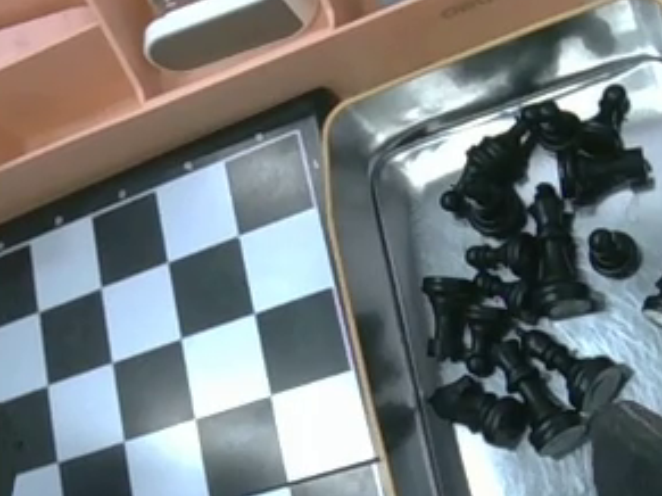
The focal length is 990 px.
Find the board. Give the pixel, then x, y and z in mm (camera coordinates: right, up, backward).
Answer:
(171,442), at (-59, -72, -362)

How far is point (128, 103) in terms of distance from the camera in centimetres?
41.7

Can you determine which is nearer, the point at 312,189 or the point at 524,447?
the point at 524,447

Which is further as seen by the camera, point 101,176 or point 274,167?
point 101,176

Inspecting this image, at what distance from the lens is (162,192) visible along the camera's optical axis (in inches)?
15.51

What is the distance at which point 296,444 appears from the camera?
0.342 m

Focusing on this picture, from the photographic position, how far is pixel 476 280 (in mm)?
341

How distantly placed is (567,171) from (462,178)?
3.6cm

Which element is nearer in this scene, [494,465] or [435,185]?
[494,465]

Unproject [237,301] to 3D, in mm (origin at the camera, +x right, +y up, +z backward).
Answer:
(-35, -20, -367)

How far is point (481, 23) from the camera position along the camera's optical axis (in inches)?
14.30

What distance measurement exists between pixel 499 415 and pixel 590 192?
8.1 centimetres

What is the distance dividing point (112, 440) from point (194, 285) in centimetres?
6.7

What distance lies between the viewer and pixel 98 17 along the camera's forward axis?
0.367 m

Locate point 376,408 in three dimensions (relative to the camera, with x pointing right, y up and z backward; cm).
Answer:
(1.5, -5.5, -33.5)

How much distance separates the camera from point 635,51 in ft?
1.094

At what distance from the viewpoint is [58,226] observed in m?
0.410
